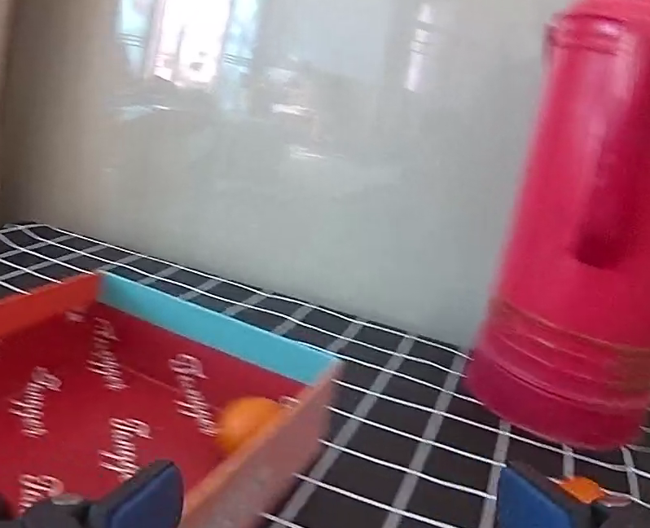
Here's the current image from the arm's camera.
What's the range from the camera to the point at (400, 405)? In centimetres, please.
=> 39.1
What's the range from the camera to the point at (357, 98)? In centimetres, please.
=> 53.1
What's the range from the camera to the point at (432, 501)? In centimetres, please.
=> 29.2
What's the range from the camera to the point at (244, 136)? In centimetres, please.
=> 57.0
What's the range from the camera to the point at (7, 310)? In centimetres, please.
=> 28.9
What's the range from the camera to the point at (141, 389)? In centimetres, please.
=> 34.0
